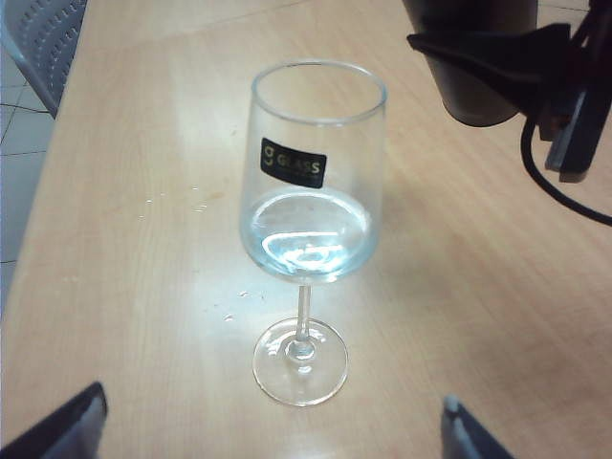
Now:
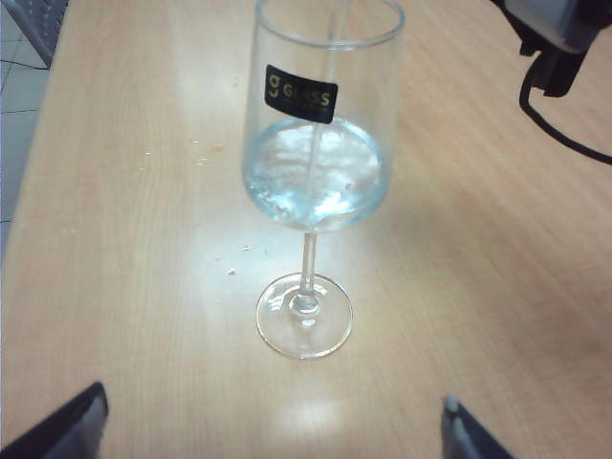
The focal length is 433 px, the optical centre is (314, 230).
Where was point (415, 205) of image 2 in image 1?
[408, 248]
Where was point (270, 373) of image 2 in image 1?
[266, 421]
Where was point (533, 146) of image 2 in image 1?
[520, 189]
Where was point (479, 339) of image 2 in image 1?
[473, 384]
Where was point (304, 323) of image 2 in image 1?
[300, 370]
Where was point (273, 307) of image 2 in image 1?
[269, 353]
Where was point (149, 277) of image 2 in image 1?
[148, 324]
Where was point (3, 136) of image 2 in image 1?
[4, 177]
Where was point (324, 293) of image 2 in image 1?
[320, 338]
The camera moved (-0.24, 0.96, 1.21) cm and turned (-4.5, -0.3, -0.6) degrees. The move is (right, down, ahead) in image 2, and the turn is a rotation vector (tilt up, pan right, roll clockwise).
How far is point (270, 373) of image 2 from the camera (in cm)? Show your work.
In image 1: (266, 421)
Lens distortion: small
With the camera's turn undone = (266, 421) rotated by (4.5, 0.3, 0.6) degrees = (268, 381)
Disparity in y = 381 - 373 = 8 px, too small to triangulate
Depth by eye: about 29.6 cm
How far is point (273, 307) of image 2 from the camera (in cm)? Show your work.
In image 1: (269, 353)
Lens distortion: small
With the camera's turn undone = (269, 353) rotated by (4.5, 0.3, 0.6) degrees = (271, 316)
Disparity in y = 316 - 307 = 9 px, too small to triangulate
Depth by eye: about 32.8 cm
